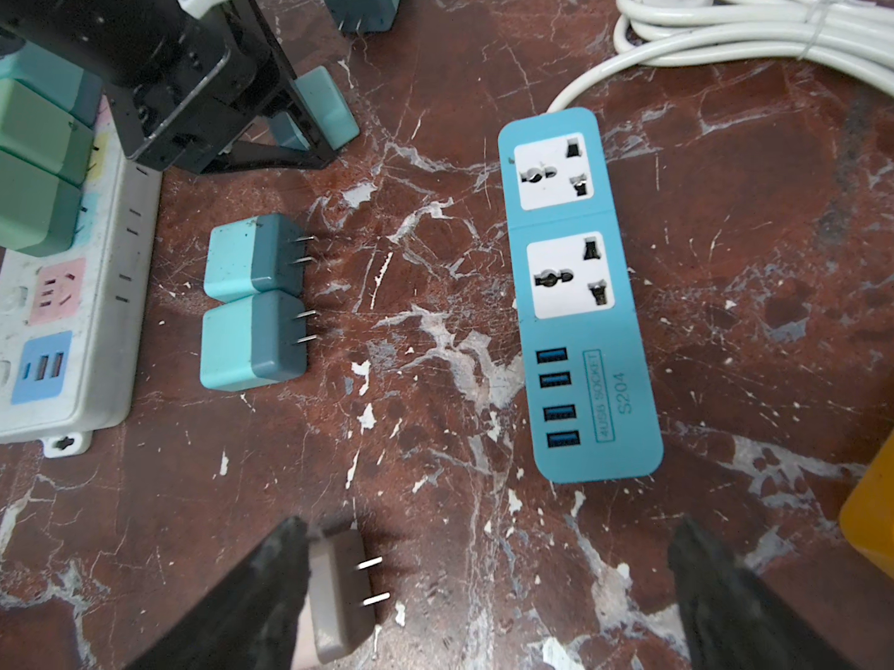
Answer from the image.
Seen from the wrist camera, the white power strip located at (51, 389) is offset from the fingertips by 233 millimeters left.
